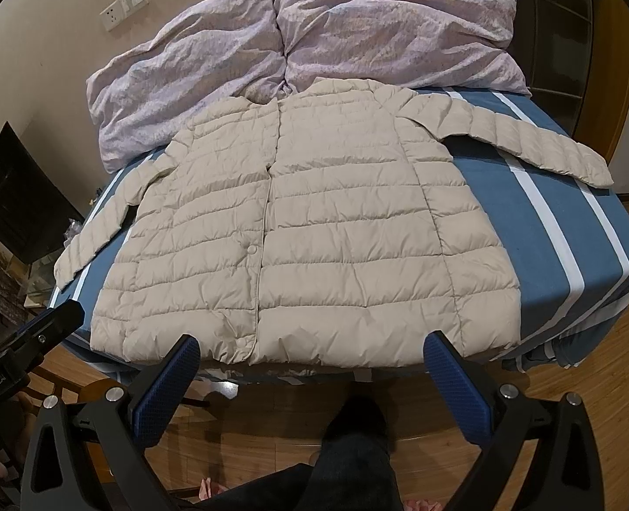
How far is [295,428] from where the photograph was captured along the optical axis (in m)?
0.754

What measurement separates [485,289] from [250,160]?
36.2 centimetres

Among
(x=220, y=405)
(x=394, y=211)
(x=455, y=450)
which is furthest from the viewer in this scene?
(x=220, y=405)

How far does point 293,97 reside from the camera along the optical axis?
51.1cm

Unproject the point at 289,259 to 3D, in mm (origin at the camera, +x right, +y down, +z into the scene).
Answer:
(-25, 4, 268)

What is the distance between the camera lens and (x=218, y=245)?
30.0 cm

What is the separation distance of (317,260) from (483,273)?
0.520 feet

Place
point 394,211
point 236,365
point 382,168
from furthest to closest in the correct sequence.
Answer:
point 382,168, point 394,211, point 236,365

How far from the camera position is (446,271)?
0.221 metres

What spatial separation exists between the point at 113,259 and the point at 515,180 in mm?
662

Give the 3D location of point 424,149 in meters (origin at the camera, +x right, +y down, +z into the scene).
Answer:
(0.147, -0.141, 0.315)

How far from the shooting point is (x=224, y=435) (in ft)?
2.505

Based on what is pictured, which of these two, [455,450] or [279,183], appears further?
[455,450]

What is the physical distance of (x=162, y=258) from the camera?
322mm

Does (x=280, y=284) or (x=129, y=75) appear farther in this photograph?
(x=129, y=75)

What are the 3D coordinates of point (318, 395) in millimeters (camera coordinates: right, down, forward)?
(15, 470, 813)

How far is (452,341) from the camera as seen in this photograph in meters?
0.191

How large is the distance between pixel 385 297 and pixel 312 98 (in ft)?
1.462

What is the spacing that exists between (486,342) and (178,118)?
77.4 cm

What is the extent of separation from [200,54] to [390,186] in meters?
0.569

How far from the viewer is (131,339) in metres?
0.260

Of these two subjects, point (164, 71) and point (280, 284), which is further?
point (164, 71)

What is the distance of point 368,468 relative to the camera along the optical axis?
32.4 centimetres
